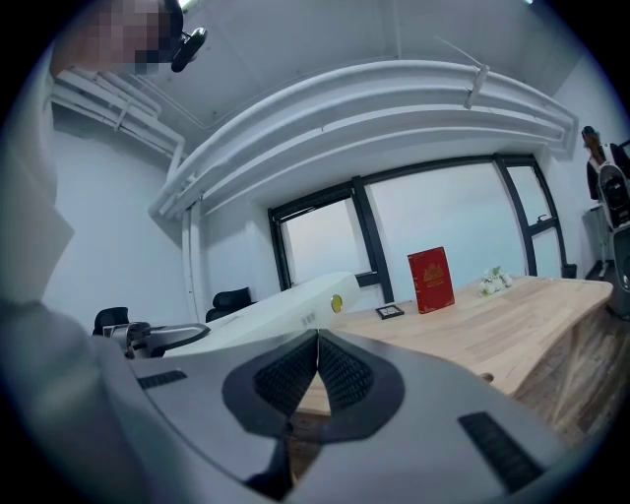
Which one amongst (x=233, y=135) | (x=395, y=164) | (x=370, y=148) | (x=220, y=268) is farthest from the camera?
(x=220, y=268)

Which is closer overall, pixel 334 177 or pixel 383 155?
pixel 383 155

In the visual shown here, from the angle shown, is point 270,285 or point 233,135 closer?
point 233,135

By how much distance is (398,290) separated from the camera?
43.90 inches

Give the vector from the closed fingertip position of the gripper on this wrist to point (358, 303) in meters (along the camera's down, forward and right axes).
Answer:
(0.368, 1.097, 0.362)

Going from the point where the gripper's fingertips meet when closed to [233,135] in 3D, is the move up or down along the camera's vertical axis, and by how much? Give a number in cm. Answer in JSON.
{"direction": "up", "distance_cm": 82.8}

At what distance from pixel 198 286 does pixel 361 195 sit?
66.18 inches

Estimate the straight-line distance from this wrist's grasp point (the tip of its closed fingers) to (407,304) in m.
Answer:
0.83

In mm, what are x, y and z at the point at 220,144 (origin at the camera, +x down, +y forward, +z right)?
(-742, 760, -647)

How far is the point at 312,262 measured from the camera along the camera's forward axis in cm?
138.1

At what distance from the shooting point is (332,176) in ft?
3.90

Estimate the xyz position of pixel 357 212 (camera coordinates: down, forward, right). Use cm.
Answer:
(-37.1, 125.6, 35.9)

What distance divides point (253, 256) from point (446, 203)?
174.1 centimetres

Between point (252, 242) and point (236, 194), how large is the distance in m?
0.57

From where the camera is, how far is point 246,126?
71.1 cm

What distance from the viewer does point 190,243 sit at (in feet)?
3.87

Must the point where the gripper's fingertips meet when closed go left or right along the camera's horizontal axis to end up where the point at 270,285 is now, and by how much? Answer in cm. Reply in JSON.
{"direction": "left", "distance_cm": 39.7}

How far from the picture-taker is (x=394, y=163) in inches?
43.05

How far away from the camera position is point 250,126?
72.0 centimetres

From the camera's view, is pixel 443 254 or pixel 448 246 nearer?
pixel 443 254

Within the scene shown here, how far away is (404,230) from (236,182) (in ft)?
5.16

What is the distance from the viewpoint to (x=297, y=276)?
141.4 cm

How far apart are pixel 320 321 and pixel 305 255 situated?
1.21 metres

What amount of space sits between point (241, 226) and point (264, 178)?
0.48m

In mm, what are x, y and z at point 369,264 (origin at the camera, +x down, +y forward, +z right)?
(87, 1228, 449)

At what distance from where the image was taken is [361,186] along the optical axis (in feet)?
3.96

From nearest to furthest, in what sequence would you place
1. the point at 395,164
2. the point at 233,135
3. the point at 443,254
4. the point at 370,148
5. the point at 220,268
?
the point at 443,254
the point at 233,135
the point at 370,148
the point at 395,164
the point at 220,268
